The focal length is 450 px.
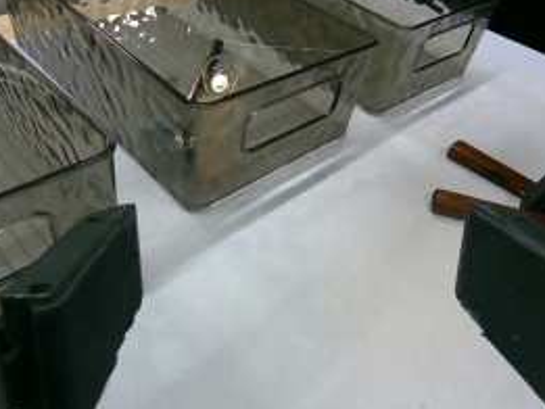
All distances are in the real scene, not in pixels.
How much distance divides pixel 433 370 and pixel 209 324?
11.1cm

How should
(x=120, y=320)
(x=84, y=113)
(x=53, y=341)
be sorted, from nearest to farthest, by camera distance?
(x=53, y=341) < (x=120, y=320) < (x=84, y=113)

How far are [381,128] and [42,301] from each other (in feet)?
1.09

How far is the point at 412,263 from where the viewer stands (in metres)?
0.27

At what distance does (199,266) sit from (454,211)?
0.557 feet

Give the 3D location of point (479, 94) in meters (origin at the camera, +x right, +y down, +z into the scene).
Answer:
(0.194, -0.103, 0.426)

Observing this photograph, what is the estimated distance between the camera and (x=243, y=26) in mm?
387

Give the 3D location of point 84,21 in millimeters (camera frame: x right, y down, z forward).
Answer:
(-112, -109, 265)

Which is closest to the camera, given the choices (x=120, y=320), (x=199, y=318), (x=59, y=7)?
(x=120, y=320)

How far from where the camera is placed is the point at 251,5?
0.37m

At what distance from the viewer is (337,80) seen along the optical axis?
0.29 meters

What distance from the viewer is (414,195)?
31.3 centimetres

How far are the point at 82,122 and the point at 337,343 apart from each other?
0.526 feet

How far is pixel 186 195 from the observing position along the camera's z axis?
26.4 centimetres

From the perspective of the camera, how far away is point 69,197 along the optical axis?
0.601ft

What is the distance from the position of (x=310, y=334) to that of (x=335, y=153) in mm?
150

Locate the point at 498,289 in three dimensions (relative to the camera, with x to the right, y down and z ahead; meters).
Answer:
(0.044, 0.016, 0.089)

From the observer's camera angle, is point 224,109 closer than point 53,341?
No

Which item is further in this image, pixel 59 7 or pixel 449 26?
pixel 449 26

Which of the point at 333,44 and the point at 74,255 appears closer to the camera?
the point at 74,255

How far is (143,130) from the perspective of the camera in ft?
0.88

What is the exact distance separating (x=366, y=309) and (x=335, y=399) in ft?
0.17

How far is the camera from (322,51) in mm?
334
